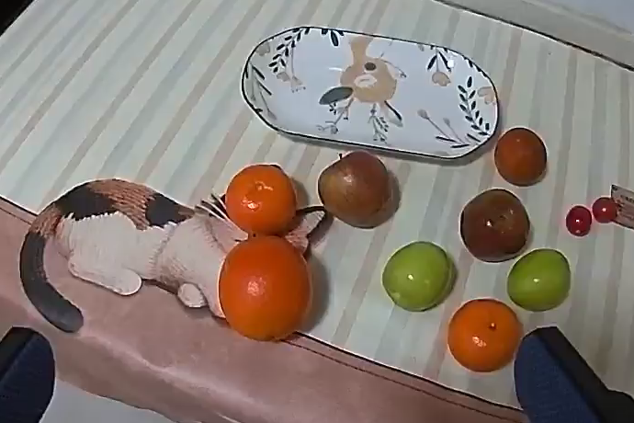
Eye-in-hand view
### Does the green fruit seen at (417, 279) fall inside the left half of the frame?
No

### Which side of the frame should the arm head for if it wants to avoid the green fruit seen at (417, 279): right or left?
Left

